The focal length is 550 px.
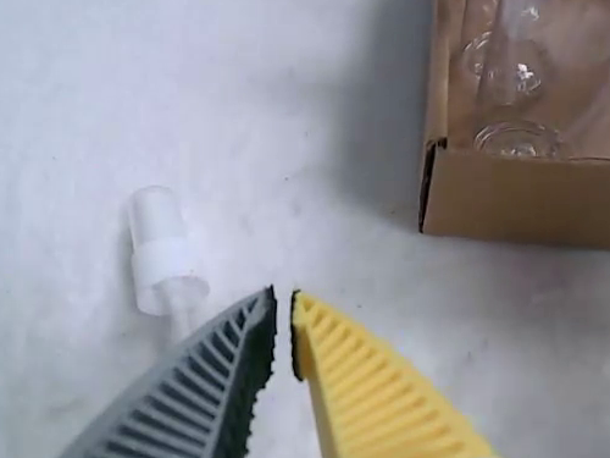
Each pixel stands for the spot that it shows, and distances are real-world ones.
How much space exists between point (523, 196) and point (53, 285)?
154 millimetres

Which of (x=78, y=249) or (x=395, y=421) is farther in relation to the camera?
(x=78, y=249)

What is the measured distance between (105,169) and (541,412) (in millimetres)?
171

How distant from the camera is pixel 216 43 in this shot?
242mm

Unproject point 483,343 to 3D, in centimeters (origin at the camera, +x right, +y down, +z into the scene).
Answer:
(5.3, 3.4, 16.4)

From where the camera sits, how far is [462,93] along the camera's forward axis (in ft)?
0.687

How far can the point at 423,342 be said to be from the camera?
16.6 centimetres

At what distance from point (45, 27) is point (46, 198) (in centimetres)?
10.0

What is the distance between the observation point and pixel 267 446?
157 mm

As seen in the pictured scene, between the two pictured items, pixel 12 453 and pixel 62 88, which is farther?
pixel 62 88

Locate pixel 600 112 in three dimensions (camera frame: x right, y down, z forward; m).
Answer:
(0.108, -0.042, 0.199)

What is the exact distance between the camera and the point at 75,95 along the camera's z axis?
0.769ft

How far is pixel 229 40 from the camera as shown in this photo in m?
0.242

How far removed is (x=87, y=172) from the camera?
213mm

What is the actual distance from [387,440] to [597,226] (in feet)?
0.358

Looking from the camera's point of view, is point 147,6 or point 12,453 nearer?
point 12,453

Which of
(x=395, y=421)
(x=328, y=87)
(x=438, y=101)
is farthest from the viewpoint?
(x=328, y=87)

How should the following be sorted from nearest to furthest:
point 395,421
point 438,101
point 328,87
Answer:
point 395,421, point 438,101, point 328,87

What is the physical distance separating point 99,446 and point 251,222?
0.374 ft

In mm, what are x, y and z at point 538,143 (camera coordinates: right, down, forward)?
(84, -31, 195)

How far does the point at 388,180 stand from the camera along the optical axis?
19.7cm

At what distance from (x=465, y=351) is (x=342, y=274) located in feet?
0.147

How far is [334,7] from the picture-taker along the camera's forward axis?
0.805ft
